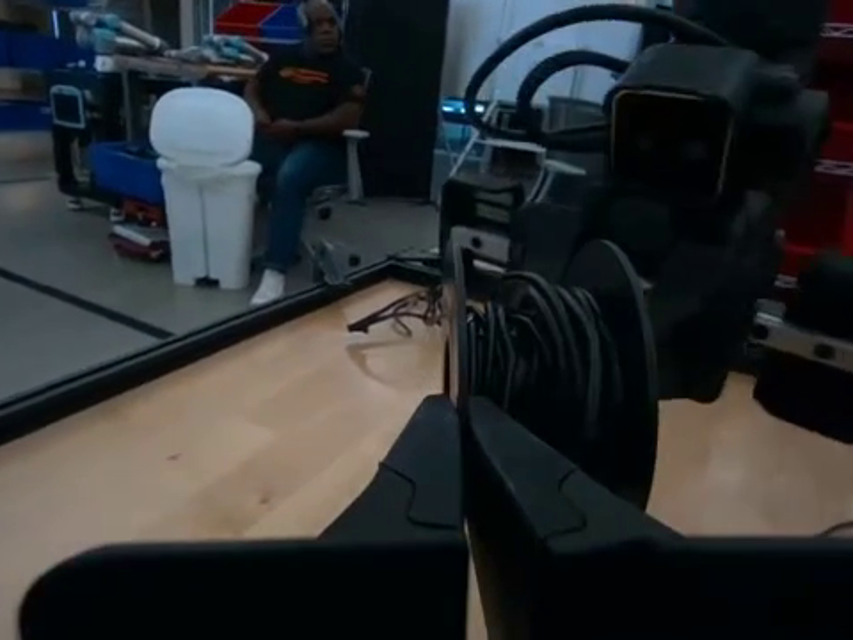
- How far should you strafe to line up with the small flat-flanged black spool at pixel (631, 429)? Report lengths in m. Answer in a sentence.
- The left-right offset of the small flat-flanged black spool at pixel (631, 429) with respect to the end effector is 0.031 meters to the right.
